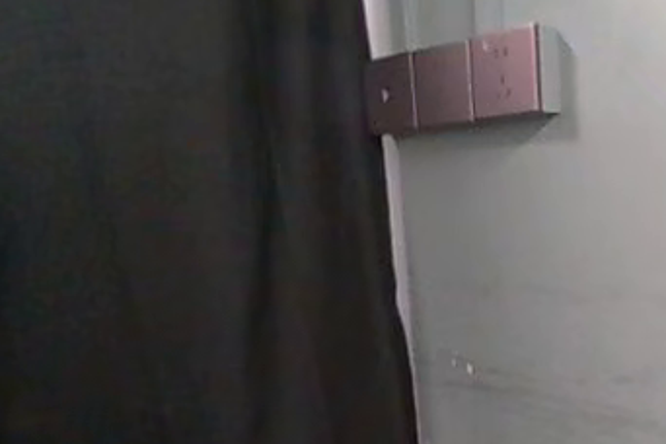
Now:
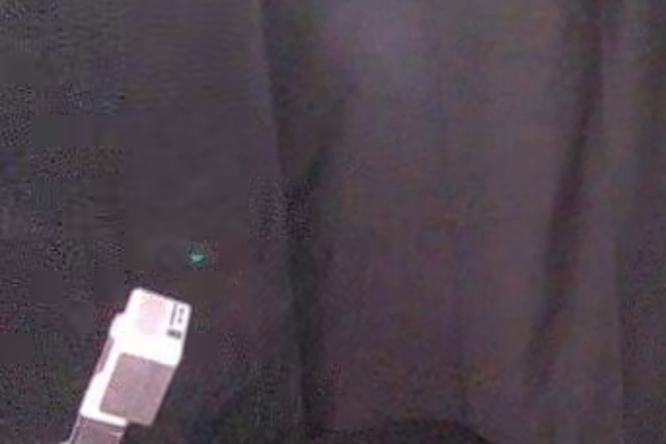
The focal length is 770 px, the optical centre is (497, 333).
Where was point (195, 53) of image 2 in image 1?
out of view
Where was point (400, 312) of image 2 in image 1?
[97, 442]
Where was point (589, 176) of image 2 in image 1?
[277, 288]
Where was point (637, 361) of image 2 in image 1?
out of view
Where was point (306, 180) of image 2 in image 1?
out of view
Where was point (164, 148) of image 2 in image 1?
out of view
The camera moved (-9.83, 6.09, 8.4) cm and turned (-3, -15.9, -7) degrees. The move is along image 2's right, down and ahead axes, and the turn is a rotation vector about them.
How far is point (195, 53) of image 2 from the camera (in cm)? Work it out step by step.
Match in image 1: out of view, so can't triangulate
Estimated depth: about 73.8 cm
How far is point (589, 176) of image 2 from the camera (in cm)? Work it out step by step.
Match in image 1: (277, 288)
Lens distortion: small
With the camera's turn undone = (277, 288) rotated by (3, 15.9, 7) degrees = (505, 237)
Shift in x = 505 - 589 = -84 px
Pixels from centre = 505 - 497 = 8 px
Depth = (focal length * move right - pixels from centre * move ahead) / shift = (770 * (-9.83) - 8 * 8.4) / (-84) = (-7569.1 - 67.2) / (-84) = -7636.3 / (-84) = 90.9 cm
